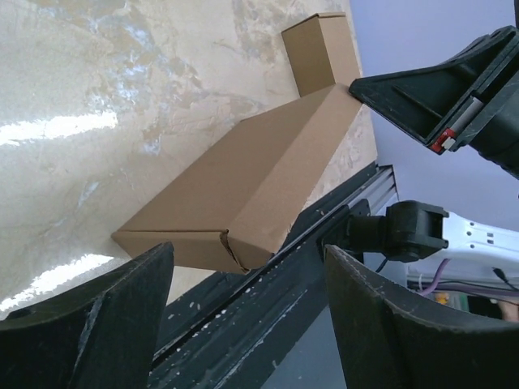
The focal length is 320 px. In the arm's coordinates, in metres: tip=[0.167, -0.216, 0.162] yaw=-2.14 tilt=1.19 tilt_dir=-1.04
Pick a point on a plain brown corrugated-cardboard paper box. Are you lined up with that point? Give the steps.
Plain brown corrugated-cardboard paper box: at (319, 48)
Where the gripper would land if it went straight down: (103, 243)
Error right in the image ≈ 0.247 m
Error up in the image ≈ 0.265 m
Image right, in the arm's axes = (cos(yaw), sin(yaw)) = (cos(-2.14), sin(-2.14)) = (-0.539, -0.842)
Image up, in the arm's axes = (-sin(yaw), cos(yaw)) = (0.842, -0.539)
Move = error right × image right + error up × image up = 0.247 × (-0.539, -0.842) + 0.265 × (0.842, -0.539) = (0.090, -0.351) m
Target = tip + move = (0.167, -0.216) + (0.090, -0.351) = (0.257, -0.567) m
Length of the move = √(0.090² + (-0.351)²) = 0.362 m
Lined up (within 0.02 m)? 0.362 ≥ 0.02, so no
